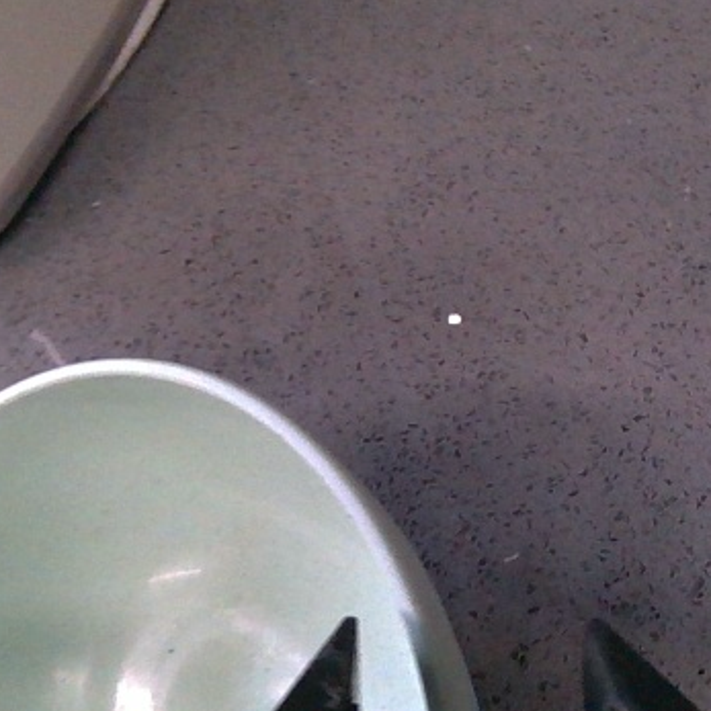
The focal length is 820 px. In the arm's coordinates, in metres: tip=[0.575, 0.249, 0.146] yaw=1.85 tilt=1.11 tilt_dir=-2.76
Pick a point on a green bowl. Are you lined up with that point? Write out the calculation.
Green bowl: at (80, 601)
Where the gripper would land if lowered straight down: (453, 642)
Offset right in the picture: about -0.086 m
Offset up in the picture: about 0.033 m
Picture right, in the arm's axes = (cos(yaw), sin(yaw)) = (cos(1.85), sin(1.85)) = (-0.276, 0.961)
Picture up, in the arm's axes = (-sin(yaw), cos(yaw)) = (-0.961, -0.276)
Move = offset right * picture right + offset up * picture up = -0.086 * (-0.276, 0.961) + 0.033 * (-0.961, -0.276) = (-0.008, -0.092) m
Goal = tip + move = (0.575, 0.249) + (-0.008, -0.092) = (0.567, 0.157) m
Distance to move = sqrt((-0.008)^2 + (-0.092)^2) = 0.092 m
Lined up (within 0.02 m)? 0.092 >= 0.02, so no
